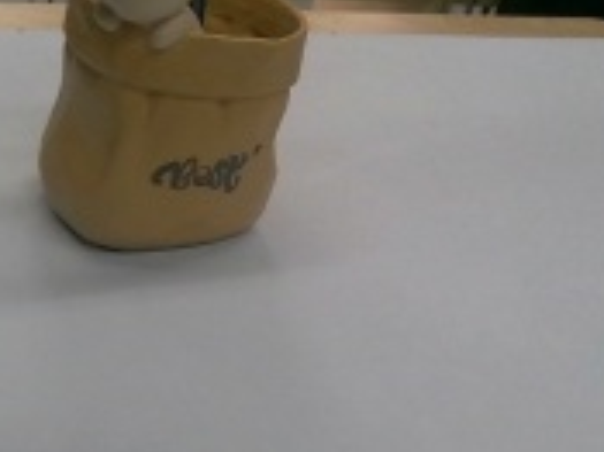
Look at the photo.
(1) Depth estimate for the spot at pixel 471,105, please. (in centimeters) No need to be exact. Leave out the unit.
Solution: 45
(2) Along the optical axis, what's the offset from the spot at pixel 195,305 to the spot at pixel 215,12? (in centimeters) No need to be exact. Leave out the unit.
Solution: 4
(3) How far off is the spot at pixel 519,226 from whoever took this picture? (in centimeters) No need to be exact. Leave out the unit.
Solution: 34
(4) Tell me the distance between the camera and the spot at pixel 429,181. (in centimeters) No need to be exact. Leave out the unit.
Solution: 36
(5) Can you tell how far the spot at pixel 81,350 is from the camera? (in centimeters) No need to be exact. Leave out the unit.
Solution: 21
(6) How long would a straight line from the spot at pixel 81,350 to the spot at pixel 519,226 be? (in centimeters) No need to be exact. Leave out the unit.
Solution: 21
(7) Depth reading at the spot at pixel 329,419? (in centimeters) No need to be exact. Leave out the unit.
Solution: 21
(8) Estimate, in the real 3D scene, the distance from the spot at pixel 429,181 to the spot at pixel 195,305. (in centimeters) No need to be exact. Leave out the unit.
Solution: 15
